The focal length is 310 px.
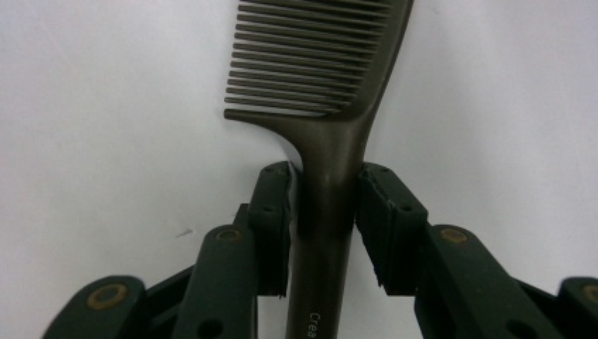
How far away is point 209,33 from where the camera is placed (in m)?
0.092

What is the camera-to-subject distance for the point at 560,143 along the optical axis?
0.370 ft

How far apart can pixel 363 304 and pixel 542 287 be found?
0.078 m

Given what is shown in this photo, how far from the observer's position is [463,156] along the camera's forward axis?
0.110m

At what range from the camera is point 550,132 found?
0.365 feet

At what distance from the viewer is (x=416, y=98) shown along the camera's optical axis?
0.103 metres

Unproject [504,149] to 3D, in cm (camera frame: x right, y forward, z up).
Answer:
(7.5, 11.1, 0.7)

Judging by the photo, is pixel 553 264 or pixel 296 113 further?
pixel 553 264

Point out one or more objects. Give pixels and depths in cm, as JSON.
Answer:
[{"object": "dark comb", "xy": [320, 64], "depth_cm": 8.2}]

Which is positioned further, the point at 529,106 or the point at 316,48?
the point at 529,106

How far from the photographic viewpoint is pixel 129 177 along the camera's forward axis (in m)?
0.101

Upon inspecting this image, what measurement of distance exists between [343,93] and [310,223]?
3.7cm

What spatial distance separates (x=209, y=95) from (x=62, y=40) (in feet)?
0.145

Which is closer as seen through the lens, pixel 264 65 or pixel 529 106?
pixel 264 65

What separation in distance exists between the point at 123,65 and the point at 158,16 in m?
0.018

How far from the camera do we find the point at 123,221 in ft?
0.342

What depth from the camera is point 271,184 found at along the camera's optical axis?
7.9cm

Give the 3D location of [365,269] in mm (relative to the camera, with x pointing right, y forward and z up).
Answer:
(26, 118, -38)
